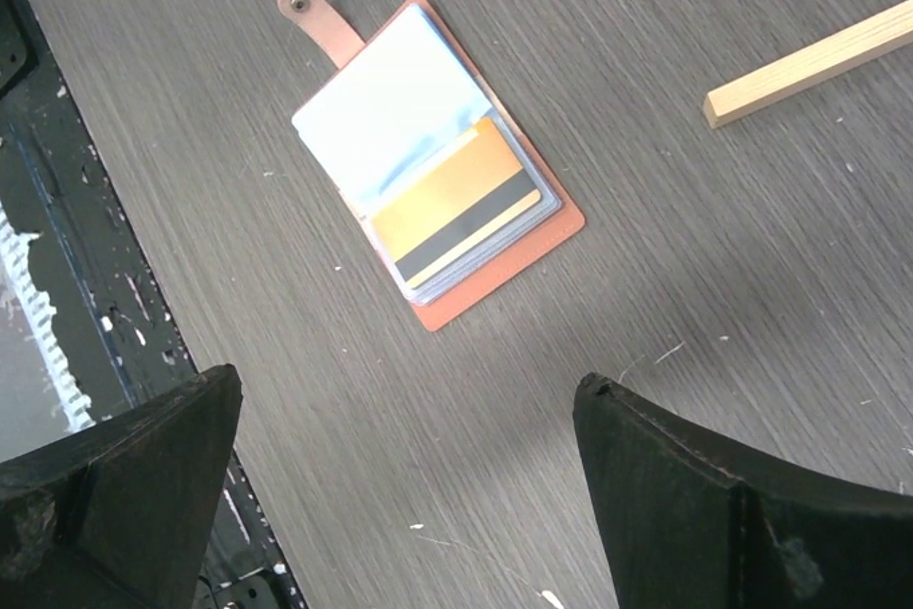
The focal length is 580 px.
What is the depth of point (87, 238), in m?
0.427
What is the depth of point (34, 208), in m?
0.440
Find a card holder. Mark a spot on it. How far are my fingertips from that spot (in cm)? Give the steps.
Where the fingertips would meet: pixel (403, 385), depth: about 14.9 cm
Card holder: pixel (463, 207), depth: about 30.5 cm
Ahead = object depth - fingertip depth = 30.5 - 14.9 = 15.6 cm
Right of the fingertips: about 2.8 cm
Down from the fingertips: about -7.4 cm
Total distance = sqrt(ahead^2 + right^2 + down^2) = sqrt(15.6^2 + 2.8^2 + (-7.4)^2) = 17.5 cm
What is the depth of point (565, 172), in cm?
29.8
